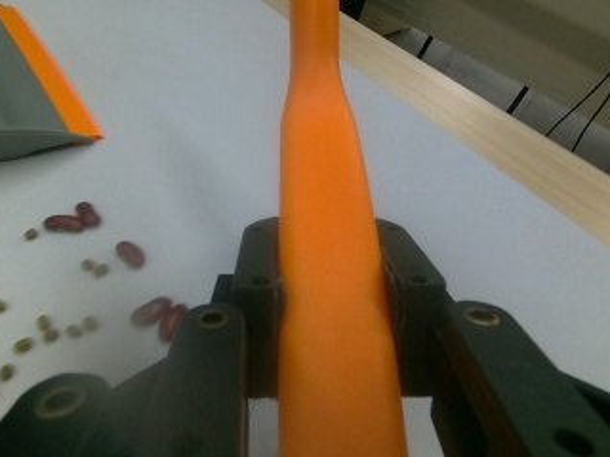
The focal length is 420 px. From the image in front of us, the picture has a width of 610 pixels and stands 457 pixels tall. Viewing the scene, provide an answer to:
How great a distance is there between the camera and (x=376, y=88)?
300 mm

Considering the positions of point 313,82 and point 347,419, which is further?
point 313,82

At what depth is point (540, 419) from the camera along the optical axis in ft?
0.16

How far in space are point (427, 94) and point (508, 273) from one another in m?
0.19

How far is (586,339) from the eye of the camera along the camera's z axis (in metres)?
0.19

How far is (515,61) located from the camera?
3.931 feet

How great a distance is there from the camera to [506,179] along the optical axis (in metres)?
0.25

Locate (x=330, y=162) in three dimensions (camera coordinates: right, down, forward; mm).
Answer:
(5, -13, 81)

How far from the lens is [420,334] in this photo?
75mm

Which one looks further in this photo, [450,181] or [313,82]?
[450,181]

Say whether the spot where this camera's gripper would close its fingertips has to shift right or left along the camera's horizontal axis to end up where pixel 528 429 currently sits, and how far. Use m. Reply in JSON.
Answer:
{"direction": "right", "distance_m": 0.022}

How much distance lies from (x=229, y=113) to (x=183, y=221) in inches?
3.65

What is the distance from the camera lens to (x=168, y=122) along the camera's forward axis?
241 millimetres

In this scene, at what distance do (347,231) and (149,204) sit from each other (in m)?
0.15

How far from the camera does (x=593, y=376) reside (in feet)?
0.57

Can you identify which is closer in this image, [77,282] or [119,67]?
[77,282]

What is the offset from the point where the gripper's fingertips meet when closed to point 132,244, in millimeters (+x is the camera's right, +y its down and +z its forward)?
(-79, 1, 67)

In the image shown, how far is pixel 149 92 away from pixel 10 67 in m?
0.09

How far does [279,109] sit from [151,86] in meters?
0.08

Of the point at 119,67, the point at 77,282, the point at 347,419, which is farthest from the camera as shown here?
the point at 119,67

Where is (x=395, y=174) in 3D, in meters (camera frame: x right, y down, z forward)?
(0.051, -0.031, 0.240)

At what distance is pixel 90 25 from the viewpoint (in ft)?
0.99

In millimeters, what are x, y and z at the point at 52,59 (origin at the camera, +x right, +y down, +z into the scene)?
(-166, -111, 262)

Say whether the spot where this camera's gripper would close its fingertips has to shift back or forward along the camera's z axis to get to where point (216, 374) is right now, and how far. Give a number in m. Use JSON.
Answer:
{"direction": "back", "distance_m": 0.057}

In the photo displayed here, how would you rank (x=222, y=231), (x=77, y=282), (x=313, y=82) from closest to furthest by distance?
(x=313, y=82), (x=77, y=282), (x=222, y=231)

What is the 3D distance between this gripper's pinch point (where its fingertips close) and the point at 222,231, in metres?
0.09

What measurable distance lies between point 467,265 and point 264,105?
15.6 cm
